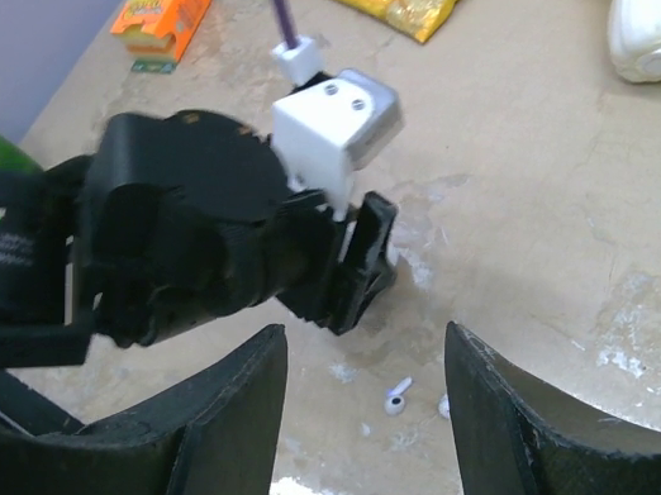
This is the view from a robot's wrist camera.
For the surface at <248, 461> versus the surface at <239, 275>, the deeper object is the surface at <239, 275>.
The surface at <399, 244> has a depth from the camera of 42.4cm.
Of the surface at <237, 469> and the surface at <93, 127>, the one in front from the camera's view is the surface at <237, 469>.
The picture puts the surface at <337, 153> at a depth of 25.7cm.
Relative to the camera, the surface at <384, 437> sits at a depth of 36.2cm.
